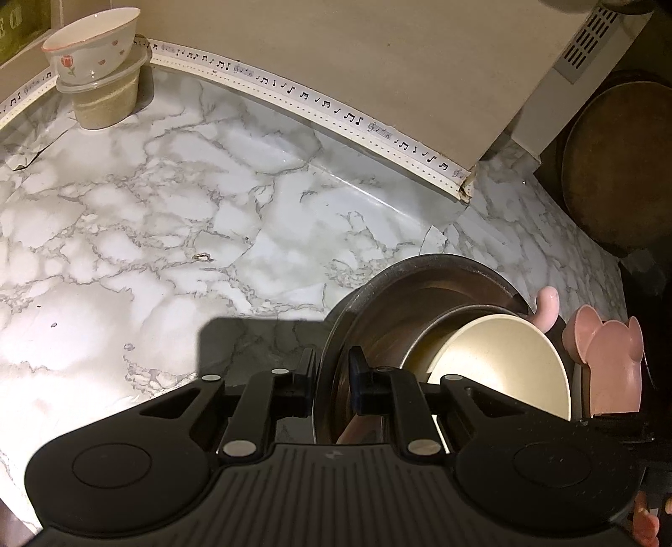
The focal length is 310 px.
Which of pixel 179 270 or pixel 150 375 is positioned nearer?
pixel 150 375

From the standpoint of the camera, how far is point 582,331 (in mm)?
277

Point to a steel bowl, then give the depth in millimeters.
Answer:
(424, 294), 179 millimeters

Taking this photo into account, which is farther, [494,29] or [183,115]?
[183,115]

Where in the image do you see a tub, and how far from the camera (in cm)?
(107, 101), 24.0 cm

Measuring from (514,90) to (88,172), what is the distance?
1.300 feet

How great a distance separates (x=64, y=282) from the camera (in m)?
0.185

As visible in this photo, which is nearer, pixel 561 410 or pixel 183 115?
pixel 561 410

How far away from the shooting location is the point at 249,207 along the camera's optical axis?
27.2 cm

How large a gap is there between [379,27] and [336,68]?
5.9 centimetres

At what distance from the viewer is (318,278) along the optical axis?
259 millimetres

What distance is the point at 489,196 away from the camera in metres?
0.406

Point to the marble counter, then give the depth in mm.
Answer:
(168,219), 241 mm

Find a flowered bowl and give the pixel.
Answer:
[92,46]

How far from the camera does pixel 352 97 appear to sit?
0.261 metres

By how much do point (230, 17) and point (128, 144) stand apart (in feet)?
0.552

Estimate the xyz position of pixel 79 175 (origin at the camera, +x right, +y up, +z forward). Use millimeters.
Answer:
(-259, 100, 230)

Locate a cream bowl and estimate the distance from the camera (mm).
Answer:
[500,370], 157 mm

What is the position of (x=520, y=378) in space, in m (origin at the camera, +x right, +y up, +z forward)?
(0.106, -0.060, 0.153)

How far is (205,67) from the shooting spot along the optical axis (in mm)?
271

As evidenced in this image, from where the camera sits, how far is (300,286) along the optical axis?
251 mm

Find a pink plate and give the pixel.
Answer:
(605, 366)

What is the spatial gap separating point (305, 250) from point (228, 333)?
0.314ft
